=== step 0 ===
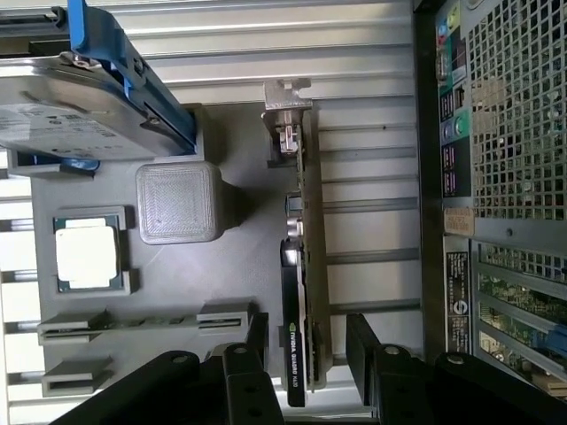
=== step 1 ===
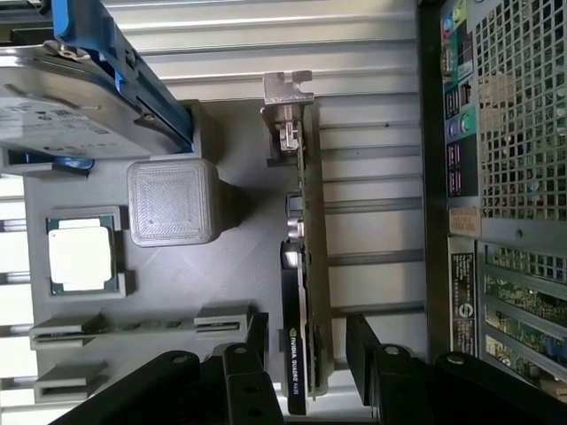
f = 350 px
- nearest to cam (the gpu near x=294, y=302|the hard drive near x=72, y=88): The hard drive
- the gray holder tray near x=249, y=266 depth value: 253mm
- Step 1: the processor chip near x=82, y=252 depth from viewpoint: 237mm
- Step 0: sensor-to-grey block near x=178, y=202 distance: 123mm
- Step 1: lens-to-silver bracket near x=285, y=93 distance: 134mm
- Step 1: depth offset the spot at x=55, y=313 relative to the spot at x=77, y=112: 103mm
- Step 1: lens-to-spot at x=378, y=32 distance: 257mm
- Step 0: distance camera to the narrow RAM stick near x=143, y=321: 259mm
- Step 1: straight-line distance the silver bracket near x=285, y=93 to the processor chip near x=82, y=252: 187mm
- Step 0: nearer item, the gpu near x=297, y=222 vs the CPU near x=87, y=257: The gpu
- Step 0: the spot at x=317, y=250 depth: 261mm
